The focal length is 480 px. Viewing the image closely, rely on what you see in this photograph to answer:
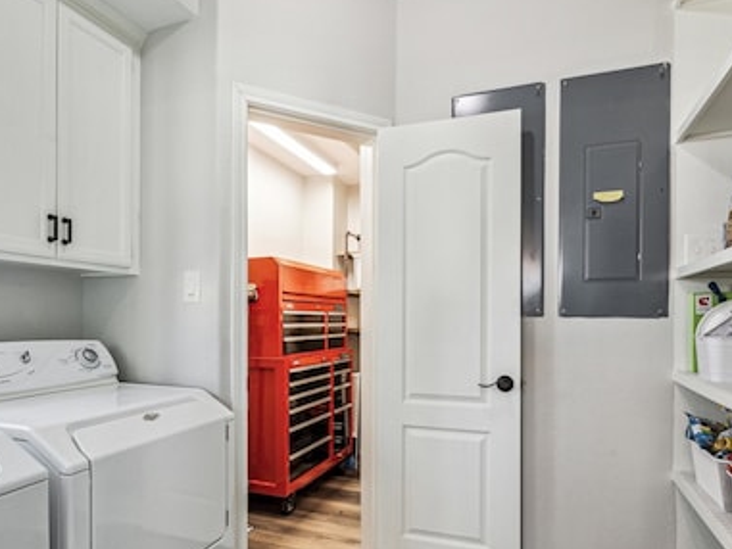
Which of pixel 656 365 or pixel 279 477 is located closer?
pixel 656 365

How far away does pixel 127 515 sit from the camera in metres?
1.23

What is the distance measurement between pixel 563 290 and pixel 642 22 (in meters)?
1.13

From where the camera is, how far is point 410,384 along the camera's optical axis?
217 centimetres

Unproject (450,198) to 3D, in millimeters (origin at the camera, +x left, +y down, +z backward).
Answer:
(-363, -319, -2186)

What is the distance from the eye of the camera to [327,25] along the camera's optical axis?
2.30 meters

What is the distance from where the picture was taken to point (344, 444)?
391cm

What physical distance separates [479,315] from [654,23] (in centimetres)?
136

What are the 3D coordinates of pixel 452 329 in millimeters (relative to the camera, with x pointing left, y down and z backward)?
(-373, 253, -2131)

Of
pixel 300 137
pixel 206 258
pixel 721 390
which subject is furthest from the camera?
pixel 300 137

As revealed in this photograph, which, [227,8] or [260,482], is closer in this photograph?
[227,8]

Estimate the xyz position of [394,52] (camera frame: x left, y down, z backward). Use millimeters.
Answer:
(-128, -1062, -2480)

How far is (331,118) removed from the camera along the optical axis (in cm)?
225

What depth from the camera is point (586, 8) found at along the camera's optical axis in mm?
2213

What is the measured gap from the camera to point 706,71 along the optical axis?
6.66ft

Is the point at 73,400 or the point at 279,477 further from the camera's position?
the point at 279,477

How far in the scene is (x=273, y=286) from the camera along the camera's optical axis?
9.93 feet

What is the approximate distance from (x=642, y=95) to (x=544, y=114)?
368mm

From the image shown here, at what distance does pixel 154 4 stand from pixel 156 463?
1.76m

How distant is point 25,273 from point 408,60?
1960mm

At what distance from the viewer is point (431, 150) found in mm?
2222

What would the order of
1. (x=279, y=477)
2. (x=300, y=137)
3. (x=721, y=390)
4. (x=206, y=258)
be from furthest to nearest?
(x=300, y=137), (x=279, y=477), (x=206, y=258), (x=721, y=390)

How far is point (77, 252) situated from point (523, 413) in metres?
1.94
